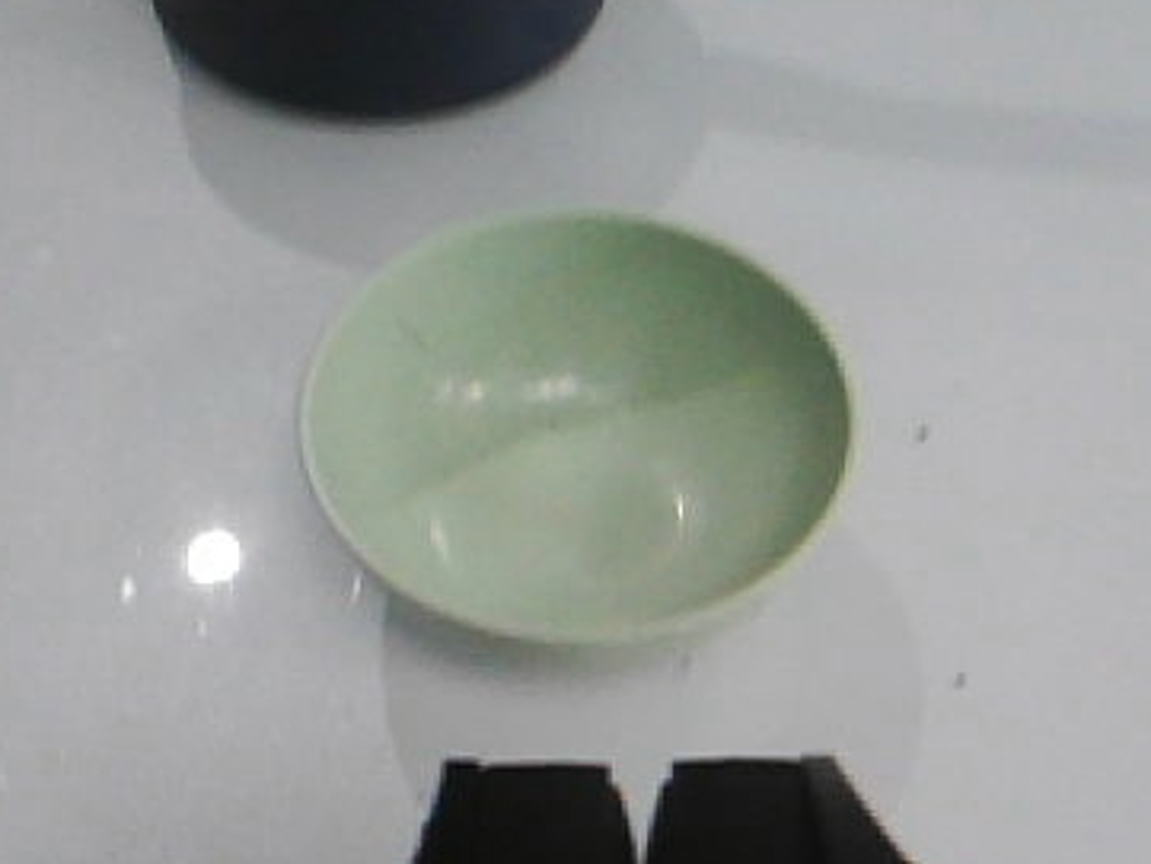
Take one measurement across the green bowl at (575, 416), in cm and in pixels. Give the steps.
Physical size ≈ 13.7 cm
Edges: (301, 428), (849, 428)
Size in pixels = 849 - 301 = 548 px
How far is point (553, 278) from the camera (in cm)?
43.0
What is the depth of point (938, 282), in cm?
48.6
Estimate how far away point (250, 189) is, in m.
0.498
